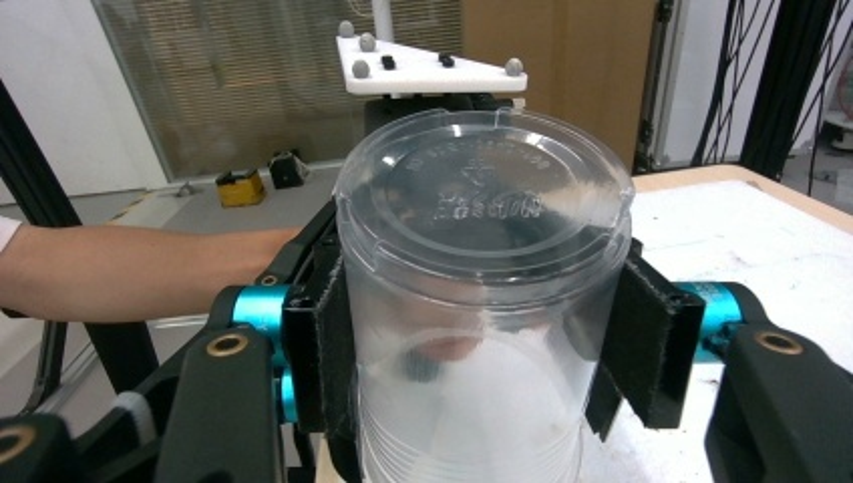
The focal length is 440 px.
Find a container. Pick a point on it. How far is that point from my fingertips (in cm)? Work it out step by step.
Where the fingertips would meet: at (460, 266), depth ≈ 11.2 cm
Container: at (483, 196), depth ≈ 8.0 cm
Ahead = object depth − fingertip depth = 8.0 − 11.2 = -3.2 cm
Right of the fingertips ≈ 0.2 cm
Down from the fingertips ≈ -1.5 cm
Distance = √(ahead² + right² + down²) = √((-3.2)² + 0.2² + (-1.5)²) = 3.5 cm
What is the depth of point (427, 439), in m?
0.089
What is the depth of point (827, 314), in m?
0.343
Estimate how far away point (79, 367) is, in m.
1.239
